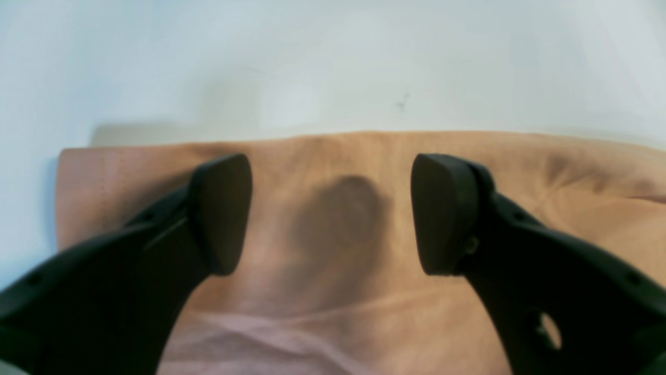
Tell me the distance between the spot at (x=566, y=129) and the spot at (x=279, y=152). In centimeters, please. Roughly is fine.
17 cm
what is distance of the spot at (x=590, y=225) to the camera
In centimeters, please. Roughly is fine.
16 cm
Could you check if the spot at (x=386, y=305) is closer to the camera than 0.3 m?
yes
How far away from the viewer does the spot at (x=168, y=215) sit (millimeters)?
72 mm
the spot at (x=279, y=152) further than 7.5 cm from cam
yes
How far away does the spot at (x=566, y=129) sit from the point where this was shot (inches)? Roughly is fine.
7 in
